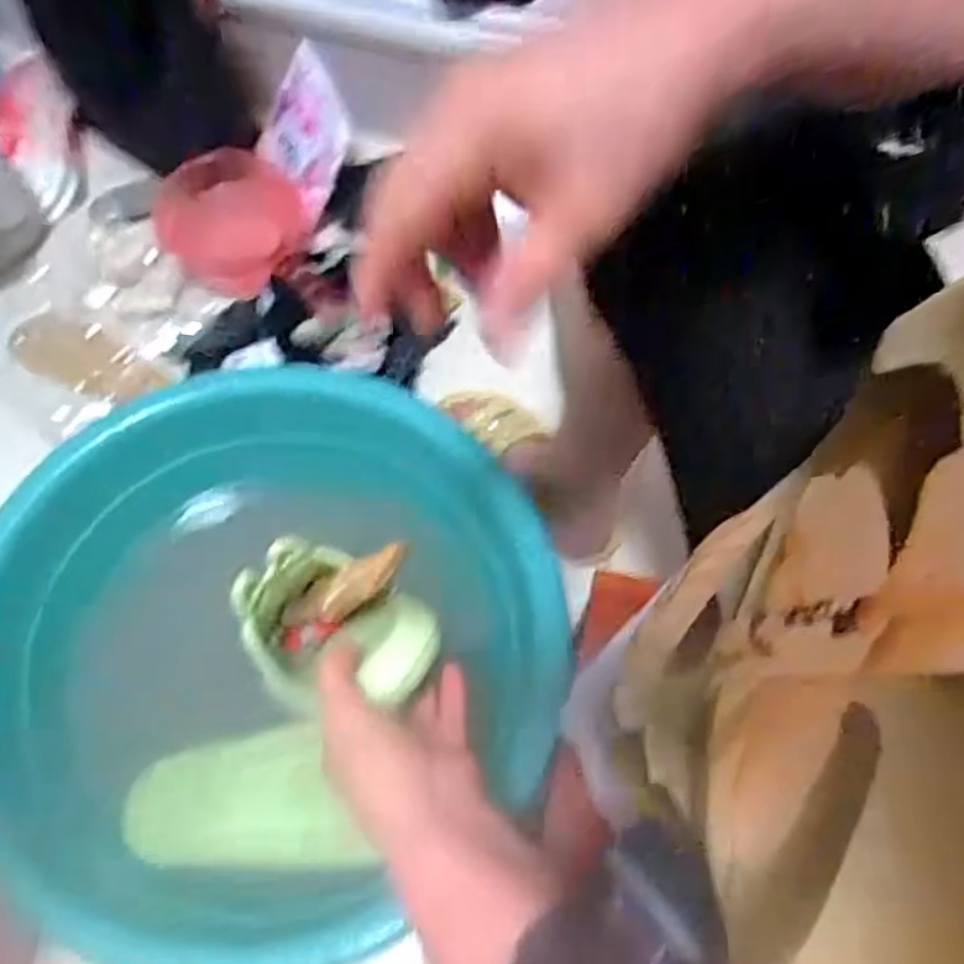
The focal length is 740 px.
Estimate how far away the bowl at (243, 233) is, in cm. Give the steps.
Edges: (174, 171), (280, 273)
Real span ≈ 16.4 cm
Span in pixels = √((280 − 174)² + (273 − 171)²) = 147 px
Depth = focal length × real span / span in pixels = 740 × 16.4 / 147 = 82.6 cm
